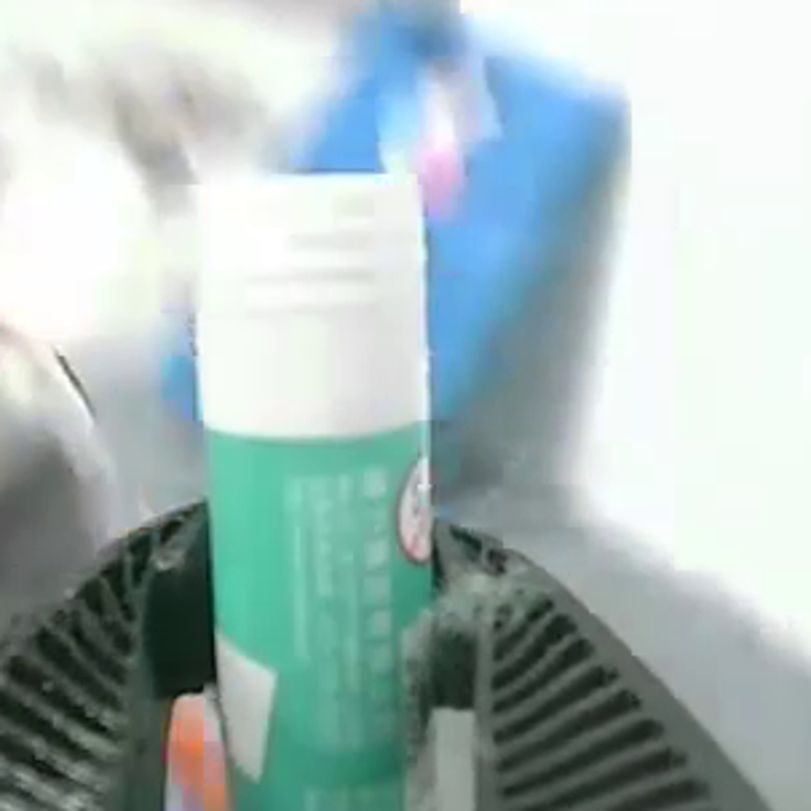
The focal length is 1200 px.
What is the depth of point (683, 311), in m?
0.609
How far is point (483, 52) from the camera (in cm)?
65.9
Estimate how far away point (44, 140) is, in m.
1.119
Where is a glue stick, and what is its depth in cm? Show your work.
Pixel: (311, 341)
Endpoints: (214, 568), (428, 563)
Size in pixels = sqrt((428 - 214)^2 + (568 - 563)^2) = 214 px
Actual size ≈ 2.0 cm
Distance = focal length * actual size / size in pixels = 1200 * 2.0 / 214 = 11.2 cm
